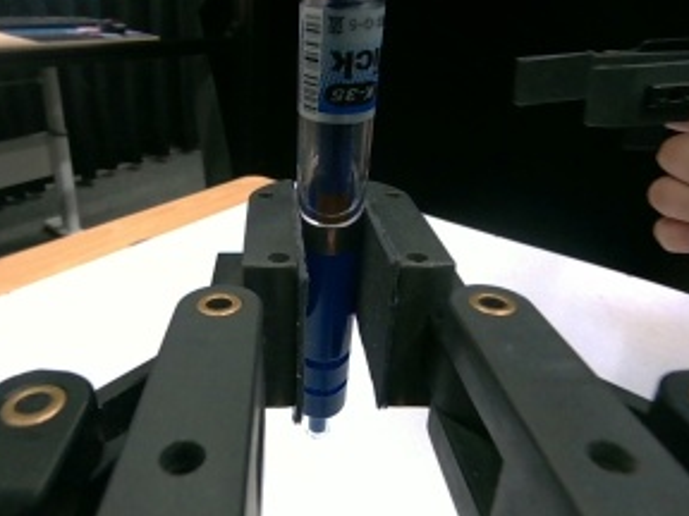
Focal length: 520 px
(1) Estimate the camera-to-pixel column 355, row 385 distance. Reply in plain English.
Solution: Depth: 0.34 m.
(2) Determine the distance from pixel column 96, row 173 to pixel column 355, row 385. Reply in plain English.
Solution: Around 2.26 m.
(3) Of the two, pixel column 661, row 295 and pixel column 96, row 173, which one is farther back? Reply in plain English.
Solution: Farther: pixel column 96, row 173
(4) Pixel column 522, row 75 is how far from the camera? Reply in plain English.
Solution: 0.28 m, roughly.
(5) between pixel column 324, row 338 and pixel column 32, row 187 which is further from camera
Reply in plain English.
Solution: That would be pixel column 32, row 187.
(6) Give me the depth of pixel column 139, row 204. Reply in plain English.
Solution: About 2.06 m.
